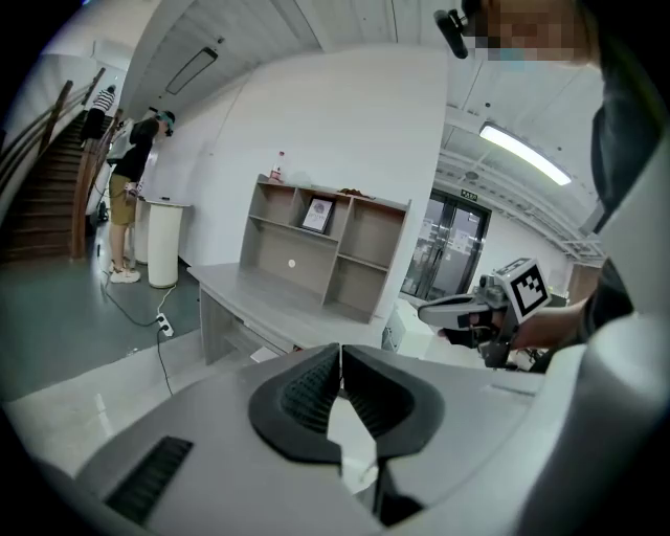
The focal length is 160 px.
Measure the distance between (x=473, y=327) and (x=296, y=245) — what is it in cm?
92.3

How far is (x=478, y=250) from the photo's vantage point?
2765 millimetres

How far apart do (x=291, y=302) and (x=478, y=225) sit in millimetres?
4033

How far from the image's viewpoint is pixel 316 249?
92.5 cm

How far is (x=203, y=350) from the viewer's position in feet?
2.702

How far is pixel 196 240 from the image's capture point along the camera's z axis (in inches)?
51.14

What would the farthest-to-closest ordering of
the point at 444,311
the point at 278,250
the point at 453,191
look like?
1. the point at 453,191
2. the point at 278,250
3. the point at 444,311

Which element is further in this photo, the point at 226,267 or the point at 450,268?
the point at 450,268

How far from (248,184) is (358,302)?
114.8cm

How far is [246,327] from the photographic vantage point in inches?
39.40

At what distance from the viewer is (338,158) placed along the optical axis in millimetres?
823

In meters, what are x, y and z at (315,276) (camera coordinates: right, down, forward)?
(-0.120, 0.053, 0.947)

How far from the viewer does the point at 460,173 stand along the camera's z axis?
6.660 ft

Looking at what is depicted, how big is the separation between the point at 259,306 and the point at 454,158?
10.325 feet

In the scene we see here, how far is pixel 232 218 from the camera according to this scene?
110.3cm

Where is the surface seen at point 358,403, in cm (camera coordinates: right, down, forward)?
(1.6, 9.1, 8.7)

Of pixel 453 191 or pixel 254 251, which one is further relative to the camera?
pixel 453 191

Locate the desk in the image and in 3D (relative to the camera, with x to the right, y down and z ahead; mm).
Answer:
(263, 305), at (-309, 158, 634)
